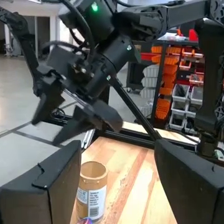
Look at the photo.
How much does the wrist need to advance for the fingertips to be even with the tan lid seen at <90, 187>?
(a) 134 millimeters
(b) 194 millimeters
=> b
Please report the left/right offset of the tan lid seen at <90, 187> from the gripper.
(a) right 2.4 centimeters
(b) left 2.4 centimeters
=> b
